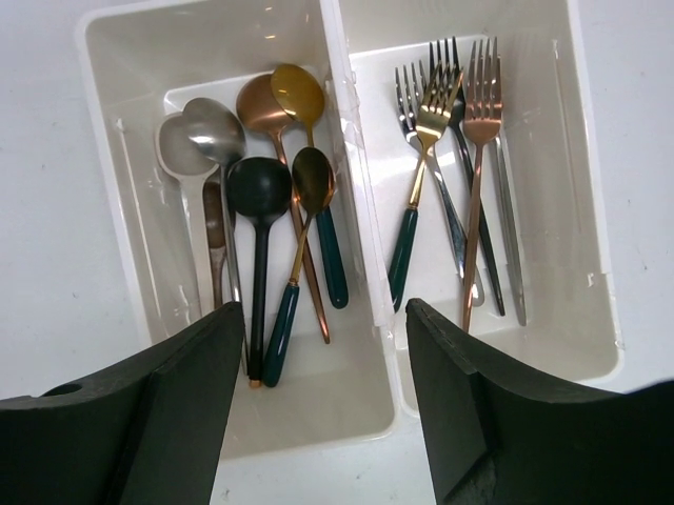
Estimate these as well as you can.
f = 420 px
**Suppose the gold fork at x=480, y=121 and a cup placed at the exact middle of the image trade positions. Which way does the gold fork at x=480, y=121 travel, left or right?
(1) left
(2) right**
(1)

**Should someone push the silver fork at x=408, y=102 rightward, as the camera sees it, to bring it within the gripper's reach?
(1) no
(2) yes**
(1)

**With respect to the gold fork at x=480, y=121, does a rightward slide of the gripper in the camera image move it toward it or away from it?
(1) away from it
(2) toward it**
(2)

